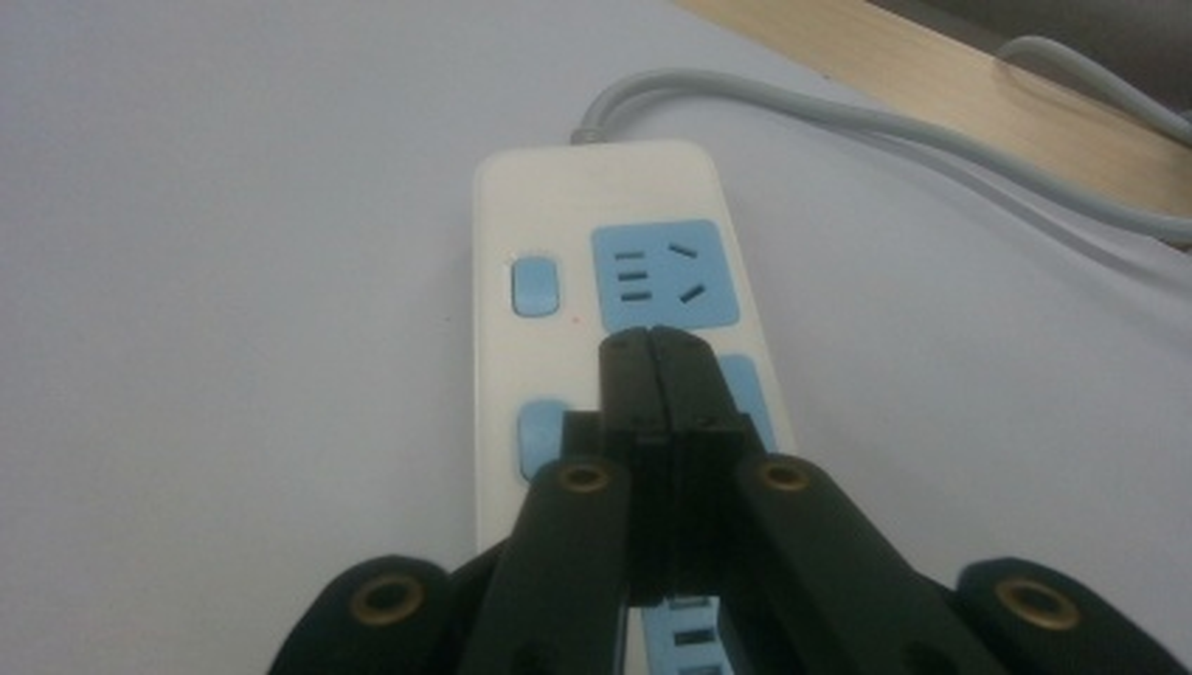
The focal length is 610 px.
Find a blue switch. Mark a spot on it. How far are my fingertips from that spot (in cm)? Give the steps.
Where the fingertips would meet: at (643, 372), depth ≈ 11.2 cm
Blue switch: at (535, 271), depth ≈ 15.9 cm
Forward = object depth - fingertip depth = 15.9 - 11.2 = 4.7 cm
Right of the fingertips ≈ -2.4 cm
Down from the fingertips ≈ -2.4 cm
Total distance = √(forward² + right² + down²) = √(4.7² + (-2.4)² + (-2.4)²) = 5.8 cm
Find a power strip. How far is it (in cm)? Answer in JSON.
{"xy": [605, 240], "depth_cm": 16.4}
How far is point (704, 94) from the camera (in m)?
0.240
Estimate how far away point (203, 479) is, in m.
0.159
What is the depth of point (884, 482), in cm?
16.2
